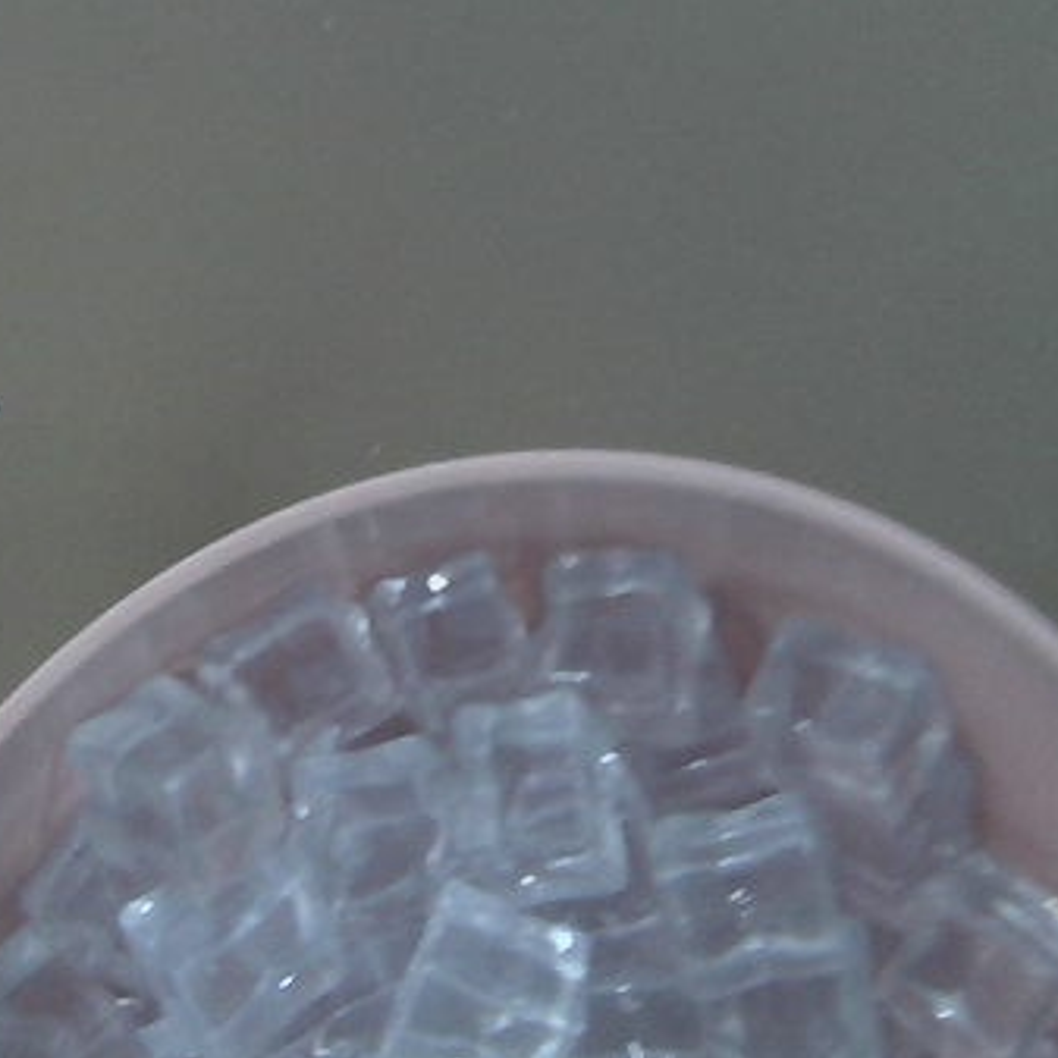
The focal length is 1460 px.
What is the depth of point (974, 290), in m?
0.300
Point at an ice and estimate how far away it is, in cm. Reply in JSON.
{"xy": [450, 626], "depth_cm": 22.6}
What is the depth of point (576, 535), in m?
0.219
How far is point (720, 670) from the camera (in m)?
0.225
